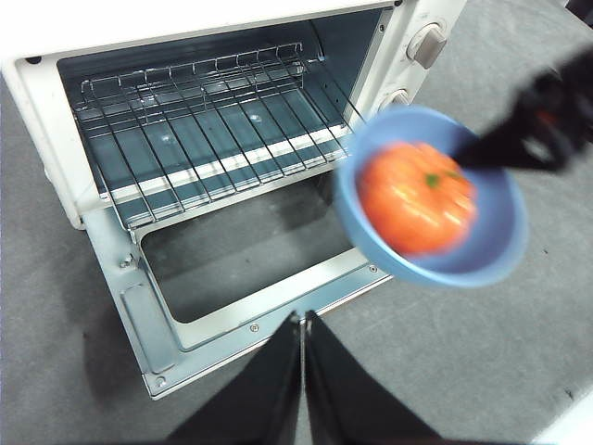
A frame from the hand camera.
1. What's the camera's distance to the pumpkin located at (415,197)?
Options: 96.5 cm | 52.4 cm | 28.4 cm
28.4 cm
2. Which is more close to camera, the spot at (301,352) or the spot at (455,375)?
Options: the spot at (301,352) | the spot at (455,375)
the spot at (301,352)
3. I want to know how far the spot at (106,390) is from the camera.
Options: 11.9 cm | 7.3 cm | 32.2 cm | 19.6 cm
32.2 cm
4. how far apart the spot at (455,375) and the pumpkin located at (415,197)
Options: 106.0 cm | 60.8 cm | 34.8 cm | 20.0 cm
20.0 cm
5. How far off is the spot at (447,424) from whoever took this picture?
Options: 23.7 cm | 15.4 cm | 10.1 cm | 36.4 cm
36.4 cm
